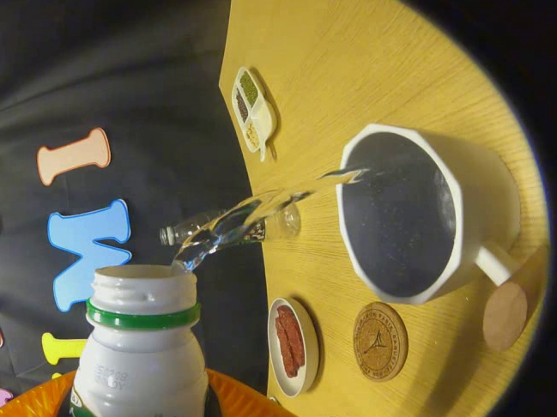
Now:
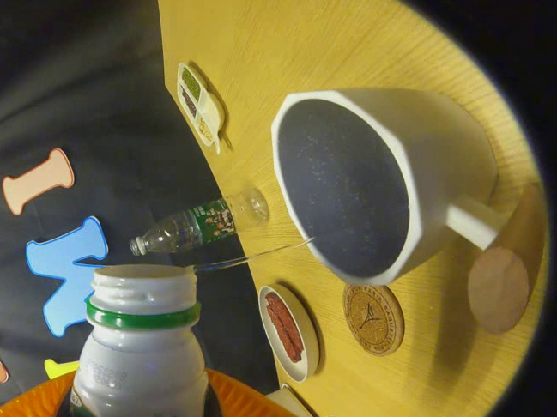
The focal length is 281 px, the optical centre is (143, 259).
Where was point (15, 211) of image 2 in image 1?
[45, 181]
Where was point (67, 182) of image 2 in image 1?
[102, 162]
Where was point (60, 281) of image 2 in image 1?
[76, 257]
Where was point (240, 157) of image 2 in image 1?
[283, 169]
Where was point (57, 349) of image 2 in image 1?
[59, 324]
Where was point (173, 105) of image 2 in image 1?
[223, 106]
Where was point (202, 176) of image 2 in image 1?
[239, 180]
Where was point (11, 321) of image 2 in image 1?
[19, 288]
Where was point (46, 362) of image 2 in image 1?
[45, 336]
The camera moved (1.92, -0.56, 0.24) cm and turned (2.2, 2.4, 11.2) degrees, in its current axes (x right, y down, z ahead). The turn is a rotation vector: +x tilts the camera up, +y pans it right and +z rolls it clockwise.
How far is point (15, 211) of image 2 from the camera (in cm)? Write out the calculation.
In image 1: (45, 181)
Lens distortion: too large to triangulate
Estimated depth ≈ 92.3 cm
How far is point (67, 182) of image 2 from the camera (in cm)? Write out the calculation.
In image 1: (102, 162)
Lens distortion: too large to triangulate
Estimated depth ≈ 87.6 cm
